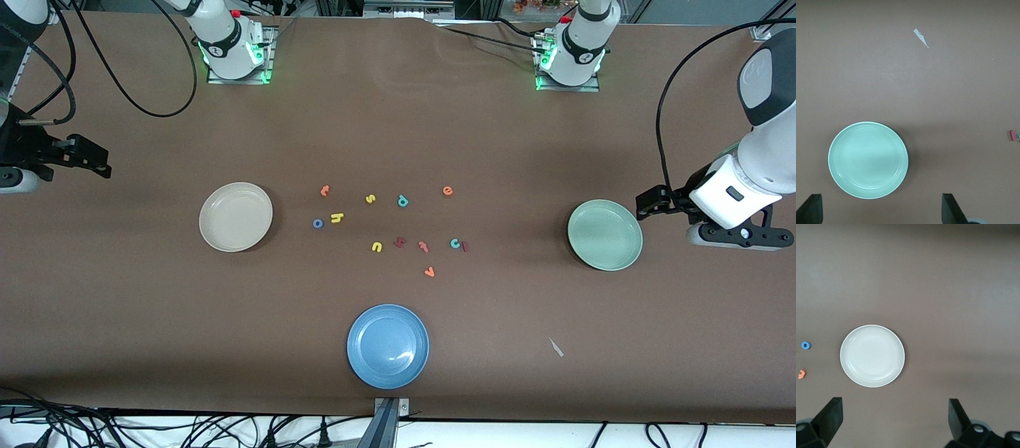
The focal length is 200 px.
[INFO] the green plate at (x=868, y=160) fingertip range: 36.0 cm
